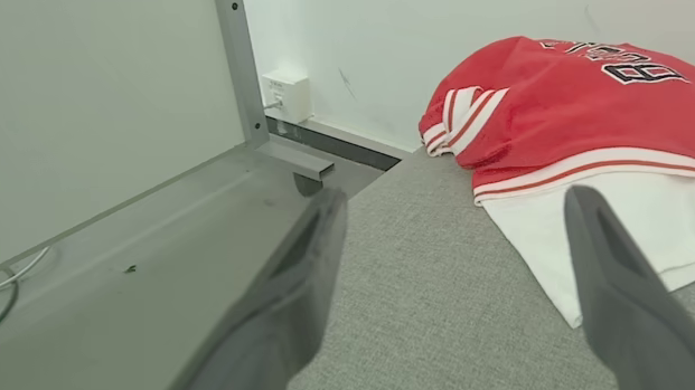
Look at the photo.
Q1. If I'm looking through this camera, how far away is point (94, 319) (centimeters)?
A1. 88.7 cm

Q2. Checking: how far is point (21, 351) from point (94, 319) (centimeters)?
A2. 9.6 cm

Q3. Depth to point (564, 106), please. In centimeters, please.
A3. 36.6 cm

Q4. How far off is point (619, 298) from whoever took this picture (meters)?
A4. 0.077 m

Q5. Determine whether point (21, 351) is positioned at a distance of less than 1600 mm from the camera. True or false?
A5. true

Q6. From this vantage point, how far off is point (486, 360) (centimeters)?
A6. 27.1 cm

